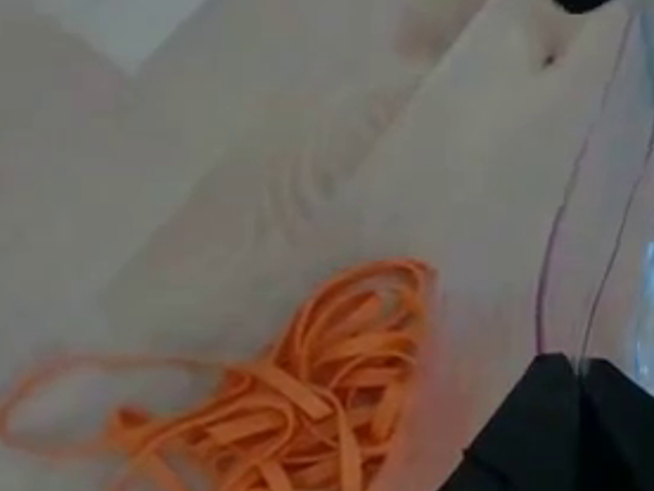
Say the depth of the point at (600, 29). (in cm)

approx. 34.7 centimetres

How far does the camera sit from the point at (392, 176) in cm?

approx. 31.4 centimetres

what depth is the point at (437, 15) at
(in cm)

approx. 33.3 centimetres

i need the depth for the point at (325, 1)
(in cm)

approx. 32.6 centimetres

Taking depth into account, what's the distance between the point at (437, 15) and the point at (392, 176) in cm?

approx. 7.8 centimetres

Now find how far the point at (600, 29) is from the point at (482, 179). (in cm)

approx. 10.1 centimetres

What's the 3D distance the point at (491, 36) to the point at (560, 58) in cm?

approx. 3.4 centimetres

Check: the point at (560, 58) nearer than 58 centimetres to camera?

yep

